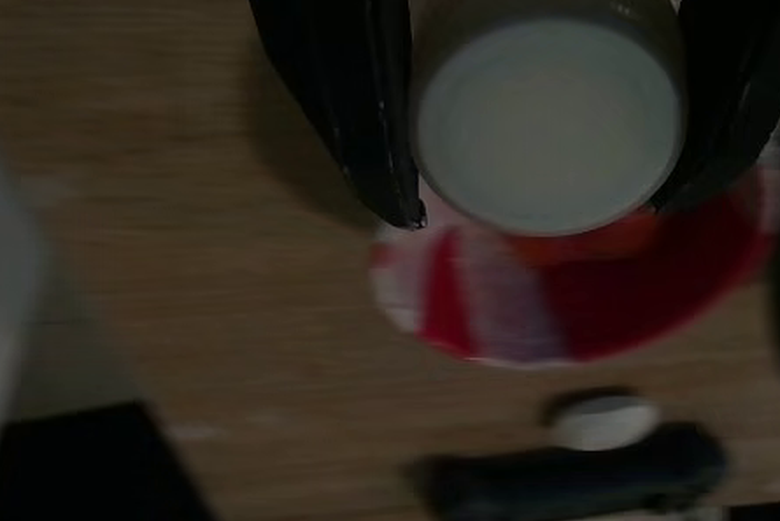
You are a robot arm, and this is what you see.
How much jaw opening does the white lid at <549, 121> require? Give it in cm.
3.2 centimetres
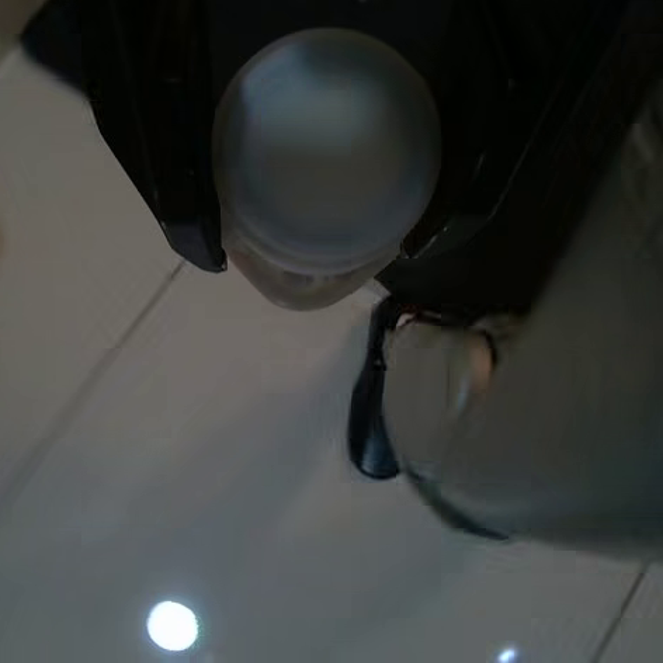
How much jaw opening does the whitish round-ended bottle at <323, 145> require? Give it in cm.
3.4 centimetres
